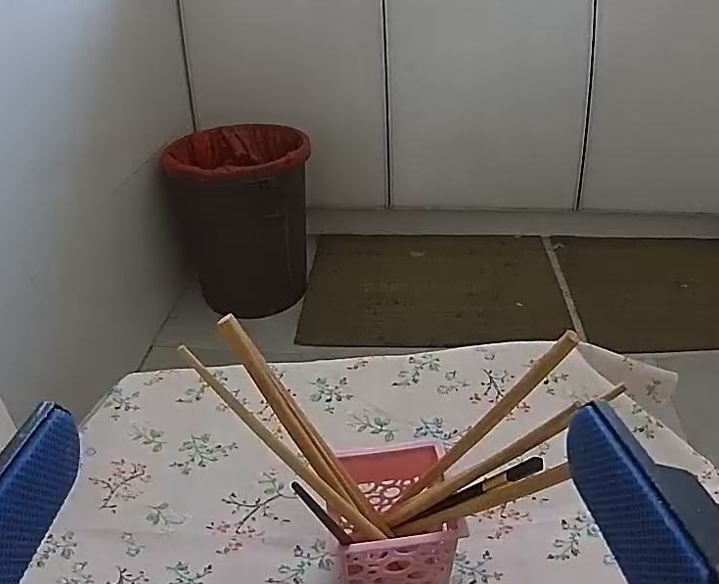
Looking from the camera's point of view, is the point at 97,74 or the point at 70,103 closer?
the point at 70,103

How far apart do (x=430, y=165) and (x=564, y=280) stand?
0.354 meters

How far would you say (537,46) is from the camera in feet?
3.379

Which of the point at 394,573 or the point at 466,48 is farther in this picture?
the point at 466,48

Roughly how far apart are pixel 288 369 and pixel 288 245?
511 mm

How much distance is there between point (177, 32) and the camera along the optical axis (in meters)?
1.054

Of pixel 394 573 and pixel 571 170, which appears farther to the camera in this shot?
pixel 571 170

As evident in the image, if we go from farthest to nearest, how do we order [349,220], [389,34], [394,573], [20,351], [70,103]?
[349,220] > [389,34] > [70,103] > [20,351] > [394,573]

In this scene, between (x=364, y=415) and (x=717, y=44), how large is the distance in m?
1.028

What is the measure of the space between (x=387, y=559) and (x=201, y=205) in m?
0.755

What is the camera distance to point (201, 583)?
38.8 centimetres

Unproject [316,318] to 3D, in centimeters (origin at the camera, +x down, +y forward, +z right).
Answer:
(4.8, 108.8, -7.7)

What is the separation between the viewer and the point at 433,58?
106.4 centimetres

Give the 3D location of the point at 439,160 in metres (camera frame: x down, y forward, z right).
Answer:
(-0.260, 1.184, 0.162)

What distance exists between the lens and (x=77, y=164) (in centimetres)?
75.6

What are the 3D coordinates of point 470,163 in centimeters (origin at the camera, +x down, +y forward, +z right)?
(-25.5, 118.2, 22.4)

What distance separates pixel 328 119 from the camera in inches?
45.34

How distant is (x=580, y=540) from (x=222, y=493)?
0.920 ft

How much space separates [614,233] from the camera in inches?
49.55

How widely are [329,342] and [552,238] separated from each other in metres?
0.578

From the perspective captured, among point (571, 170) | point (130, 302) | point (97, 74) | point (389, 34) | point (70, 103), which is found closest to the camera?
point (70, 103)

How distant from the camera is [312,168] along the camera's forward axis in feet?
3.998

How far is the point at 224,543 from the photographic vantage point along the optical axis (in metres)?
0.419
